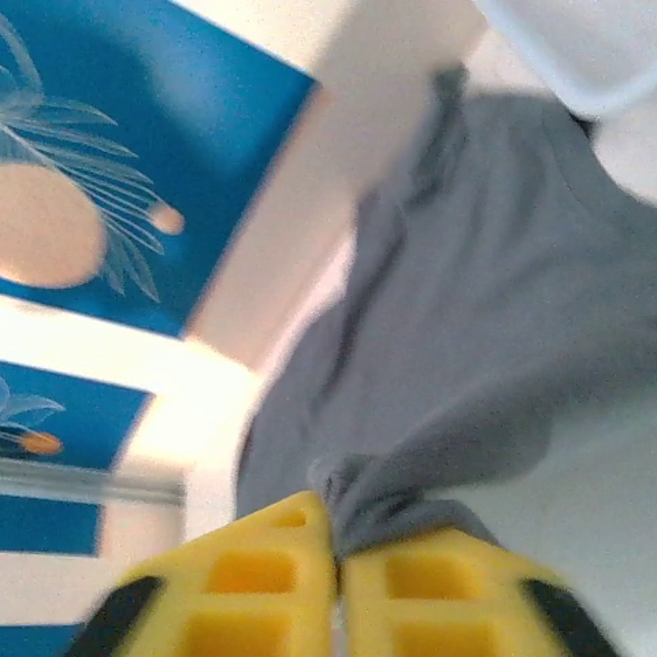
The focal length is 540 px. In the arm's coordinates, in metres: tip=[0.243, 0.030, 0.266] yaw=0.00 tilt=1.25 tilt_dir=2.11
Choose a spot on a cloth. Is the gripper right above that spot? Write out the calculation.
Cloth: at (523, 301)
Where the gripper would land: right of the picture
Offset right in the picture ≈ -0.133 m
Offset up in the picture ≈ 0.194 m
Picture right, in the arm's axes = (cos(yaw), sin(yaw)) = (cos(0.00), sin(0.00)) = (1.000, 0.000)
Picture up, in the arm's axes = (-sin(yaw), cos(yaw)) = (0.000, 1.000)
Move = offset right × picture right + offset up × picture up = -0.133 × (1.000, 0.000) + 0.194 × (0.000, 1.000) = (-0.133, 0.194) m
New position = tip + move = (0.243, 0.030) + (-0.133, 0.194) = (0.110, 0.224) m
Length of the move = √((-0.133)² + 0.194²) = 0.235 m
Lined up (within 0.02 m)? 0.235 ≥ 0.02, so no
